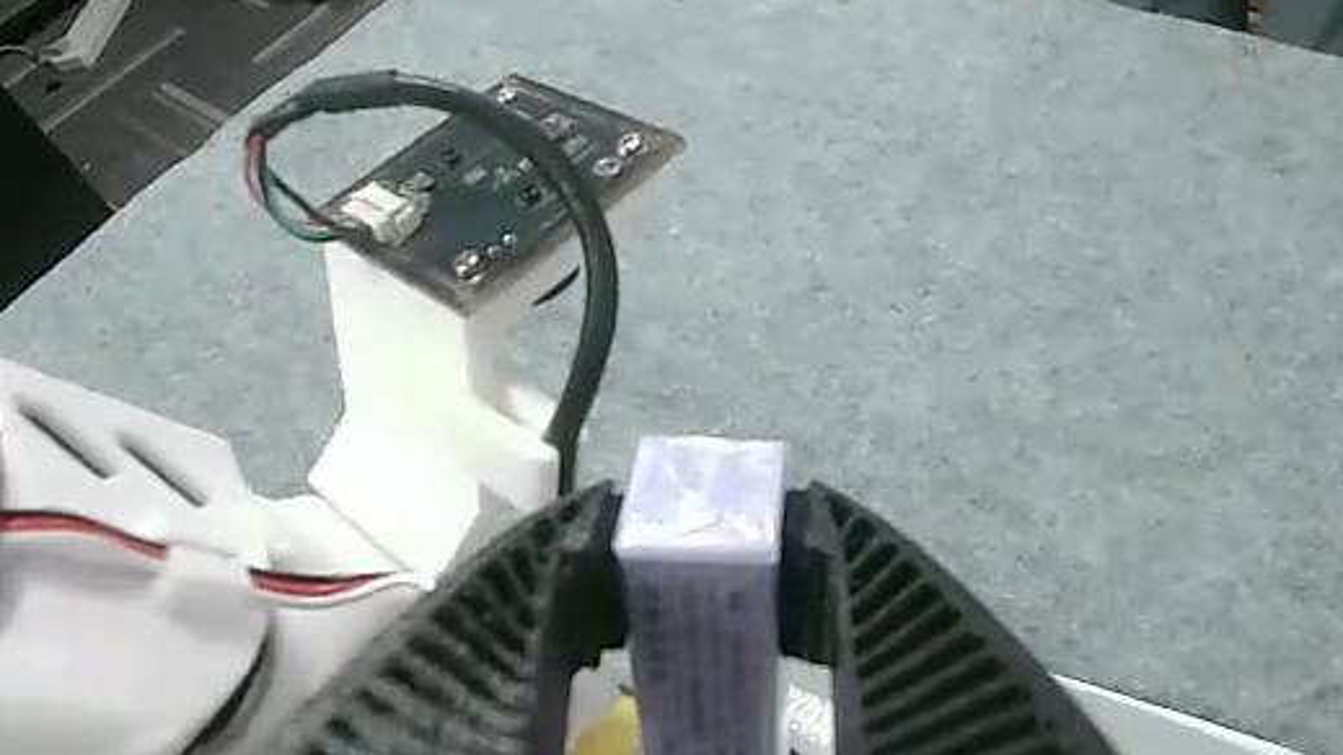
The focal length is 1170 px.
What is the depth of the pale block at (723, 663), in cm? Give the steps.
Physical size ≈ 1.7 cm
Edges: (630, 663), (780, 663)
Size in the image = 780 - 630 = 150 px
Distance from the camera = focal length × physical size / size in the image = 1170 × 1.7 / 150 = 13.3 cm
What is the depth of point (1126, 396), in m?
0.408
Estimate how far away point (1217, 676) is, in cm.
34.6
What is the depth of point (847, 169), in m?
0.508
